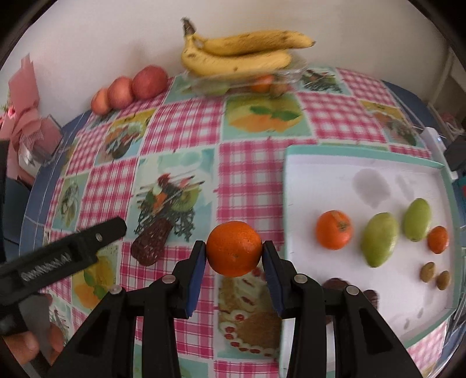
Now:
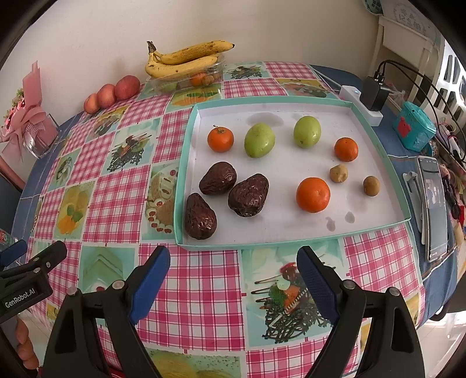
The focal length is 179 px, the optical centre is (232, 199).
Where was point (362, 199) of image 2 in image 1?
[432, 292]
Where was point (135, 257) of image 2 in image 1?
[210, 372]
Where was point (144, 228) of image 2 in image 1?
[219, 345]
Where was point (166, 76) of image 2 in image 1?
[218, 75]
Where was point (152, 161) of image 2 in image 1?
hidden
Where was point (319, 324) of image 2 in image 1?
out of view
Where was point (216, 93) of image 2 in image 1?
[298, 116]
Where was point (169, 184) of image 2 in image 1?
[252, 290]
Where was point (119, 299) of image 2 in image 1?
on the gripper
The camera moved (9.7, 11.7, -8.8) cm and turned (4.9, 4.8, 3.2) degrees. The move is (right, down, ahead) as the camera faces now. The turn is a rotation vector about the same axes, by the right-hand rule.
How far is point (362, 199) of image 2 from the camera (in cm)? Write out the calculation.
Match in image 1: (432, 292)
Lens distortion: too large to triangulate
Depth ≈ 18.8 cm
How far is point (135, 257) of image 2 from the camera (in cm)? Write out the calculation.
Match in image 1: (210, 372)
Lens distortion: too large to triangulate
Depth ≈ 18.8 cm
